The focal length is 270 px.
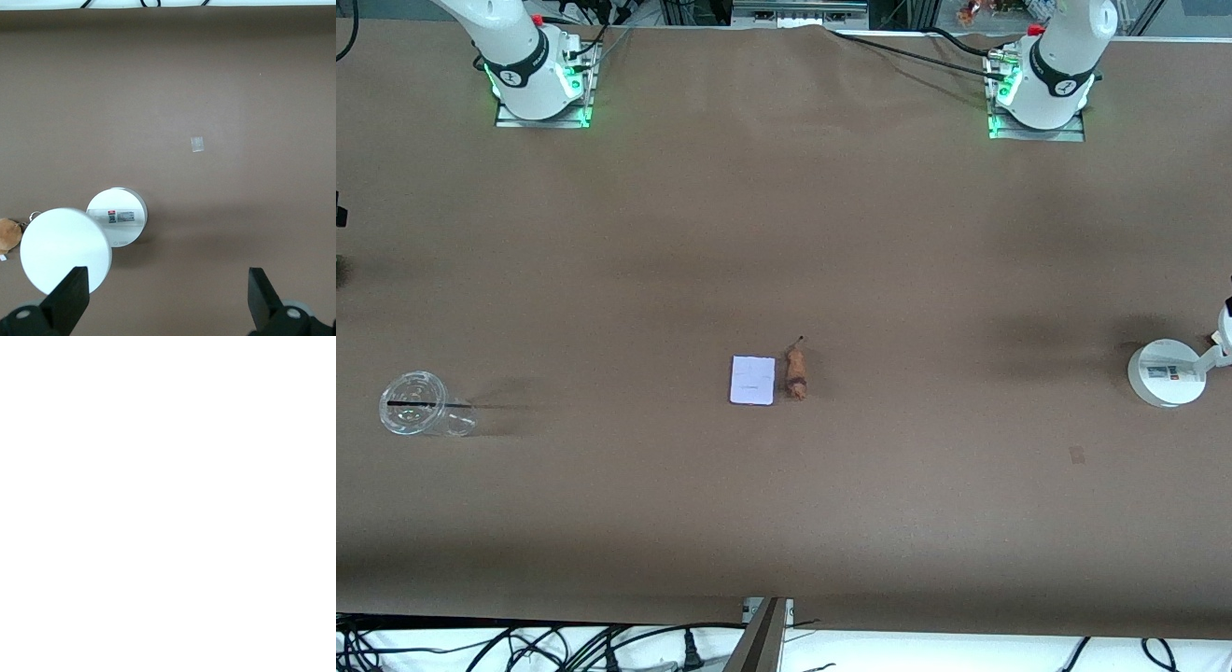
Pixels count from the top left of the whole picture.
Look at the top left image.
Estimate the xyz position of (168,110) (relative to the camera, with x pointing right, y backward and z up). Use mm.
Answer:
(3, -565, 119)

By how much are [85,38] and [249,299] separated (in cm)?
58.5

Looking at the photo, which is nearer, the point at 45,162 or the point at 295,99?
the point at 295,99

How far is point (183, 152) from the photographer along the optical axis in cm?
56.6

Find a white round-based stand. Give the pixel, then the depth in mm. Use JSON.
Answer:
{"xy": [118, 215], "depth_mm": 551}

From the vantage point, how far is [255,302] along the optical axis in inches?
5.10

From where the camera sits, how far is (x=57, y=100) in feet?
1.897

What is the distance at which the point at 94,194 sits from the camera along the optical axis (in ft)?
1.901

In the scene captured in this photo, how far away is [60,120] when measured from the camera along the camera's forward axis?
0.579m

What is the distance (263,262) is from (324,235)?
0.469 feet

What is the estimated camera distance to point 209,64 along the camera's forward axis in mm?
557

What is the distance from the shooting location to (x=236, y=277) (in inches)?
22.27

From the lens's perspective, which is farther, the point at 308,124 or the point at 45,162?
the point at 45,162

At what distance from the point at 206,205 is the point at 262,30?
0.380 meters

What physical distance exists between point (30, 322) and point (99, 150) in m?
0.492

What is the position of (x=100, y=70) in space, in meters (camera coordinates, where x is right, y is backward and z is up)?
(-0.137, -0.571, 0.202)

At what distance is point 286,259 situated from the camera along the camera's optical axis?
55.8 centimetres
